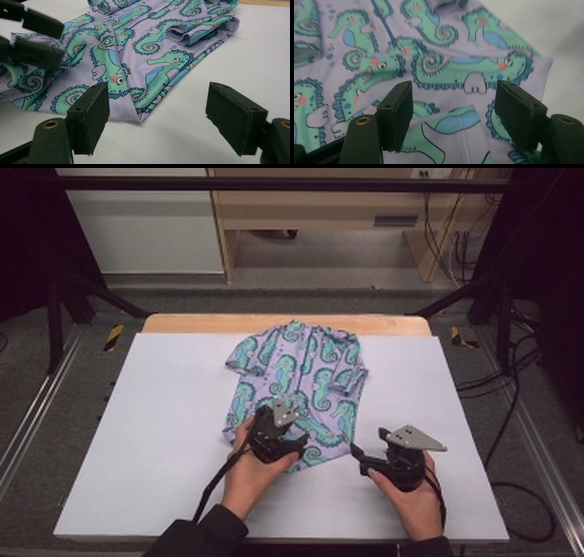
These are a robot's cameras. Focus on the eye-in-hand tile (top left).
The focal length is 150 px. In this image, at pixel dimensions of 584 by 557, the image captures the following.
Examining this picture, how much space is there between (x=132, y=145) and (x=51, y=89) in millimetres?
127

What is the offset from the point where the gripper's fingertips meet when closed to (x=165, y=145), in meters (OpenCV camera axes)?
(0.009, 0.048, 0.016)

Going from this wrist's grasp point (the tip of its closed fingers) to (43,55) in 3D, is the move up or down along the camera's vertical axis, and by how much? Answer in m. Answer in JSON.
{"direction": "up", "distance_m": 0.031}

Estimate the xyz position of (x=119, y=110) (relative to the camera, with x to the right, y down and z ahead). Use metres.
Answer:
(-0.025, 0.028, 0.146)

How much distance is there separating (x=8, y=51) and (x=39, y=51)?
2.3 cm

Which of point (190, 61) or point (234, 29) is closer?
point (190, 61)

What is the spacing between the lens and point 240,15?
0.903 ft

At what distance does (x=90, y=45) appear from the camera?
238 millimetres

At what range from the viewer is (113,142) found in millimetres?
133

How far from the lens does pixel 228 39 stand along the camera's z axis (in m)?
0.228

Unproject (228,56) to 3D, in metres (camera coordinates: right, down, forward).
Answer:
(0.113, -0.034, 0.200)

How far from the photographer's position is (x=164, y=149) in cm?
12.6

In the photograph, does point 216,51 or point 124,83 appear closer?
point 124,83

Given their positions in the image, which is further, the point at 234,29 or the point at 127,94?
the point at 234,29

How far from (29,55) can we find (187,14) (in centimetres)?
26.7

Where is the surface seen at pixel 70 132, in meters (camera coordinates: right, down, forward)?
(-0.032, 0.022, 0.063)

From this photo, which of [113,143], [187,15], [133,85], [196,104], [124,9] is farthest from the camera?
[124,9]

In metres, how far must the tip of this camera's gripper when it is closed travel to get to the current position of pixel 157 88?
0.050

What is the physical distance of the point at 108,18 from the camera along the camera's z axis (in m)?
0.313

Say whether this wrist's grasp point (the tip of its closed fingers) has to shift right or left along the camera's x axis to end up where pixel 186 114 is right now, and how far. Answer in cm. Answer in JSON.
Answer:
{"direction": "right", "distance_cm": 3.2}

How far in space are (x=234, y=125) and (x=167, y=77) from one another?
103 millimetres

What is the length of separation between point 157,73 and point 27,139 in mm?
149

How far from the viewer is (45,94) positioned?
0.178 meters

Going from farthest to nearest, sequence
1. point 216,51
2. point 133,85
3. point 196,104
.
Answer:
point 216,51, point 133,85, point 196,104

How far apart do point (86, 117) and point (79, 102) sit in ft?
0.036

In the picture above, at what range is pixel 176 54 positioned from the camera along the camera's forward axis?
0.211m

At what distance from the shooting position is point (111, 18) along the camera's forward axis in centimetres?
31.6
